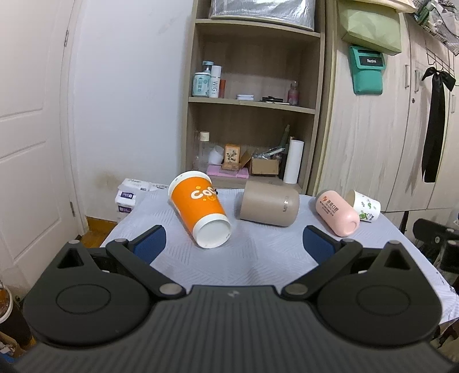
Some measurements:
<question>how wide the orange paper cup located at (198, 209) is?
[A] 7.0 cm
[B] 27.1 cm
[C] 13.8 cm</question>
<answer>A</answer>
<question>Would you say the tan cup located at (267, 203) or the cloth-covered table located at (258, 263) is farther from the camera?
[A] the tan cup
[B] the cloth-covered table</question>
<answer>A</answer>
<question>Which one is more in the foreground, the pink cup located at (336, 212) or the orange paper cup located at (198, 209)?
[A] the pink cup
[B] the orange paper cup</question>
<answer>B</answer>
